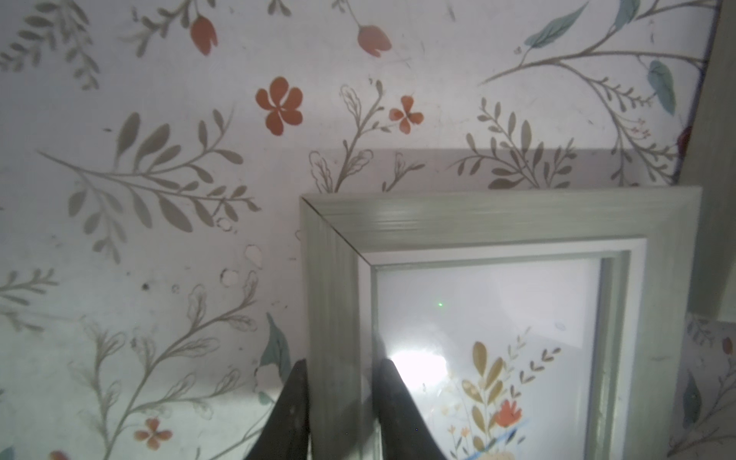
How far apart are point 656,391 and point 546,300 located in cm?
5.5

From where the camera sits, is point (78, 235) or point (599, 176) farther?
point (599, 176)

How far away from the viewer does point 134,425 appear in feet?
0.324

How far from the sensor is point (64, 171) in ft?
0.279

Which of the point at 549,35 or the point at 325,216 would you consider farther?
the point at 549,35

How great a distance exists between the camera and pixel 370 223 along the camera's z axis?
0.264 feet

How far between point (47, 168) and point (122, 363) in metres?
0.068

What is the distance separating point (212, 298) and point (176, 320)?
0.049 feet

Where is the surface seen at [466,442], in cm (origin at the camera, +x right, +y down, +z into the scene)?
(4.7, 8.1, 10.3)

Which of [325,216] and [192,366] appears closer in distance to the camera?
[325,216]

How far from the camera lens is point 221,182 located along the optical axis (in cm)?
9.1

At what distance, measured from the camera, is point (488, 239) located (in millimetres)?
86

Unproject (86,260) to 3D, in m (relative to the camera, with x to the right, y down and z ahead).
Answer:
(-0.092, 0.011, 0.089)

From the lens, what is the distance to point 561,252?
9.0 cm

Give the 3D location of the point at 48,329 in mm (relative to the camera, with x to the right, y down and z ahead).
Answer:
(-107, 34, 90)

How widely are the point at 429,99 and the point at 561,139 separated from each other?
0.191 feet

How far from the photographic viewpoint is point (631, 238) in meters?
0.092

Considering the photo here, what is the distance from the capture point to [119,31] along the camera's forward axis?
0.270ft

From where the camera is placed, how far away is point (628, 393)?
10.1 cm

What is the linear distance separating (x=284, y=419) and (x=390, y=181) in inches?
3.02

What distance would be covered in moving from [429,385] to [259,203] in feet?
0.298
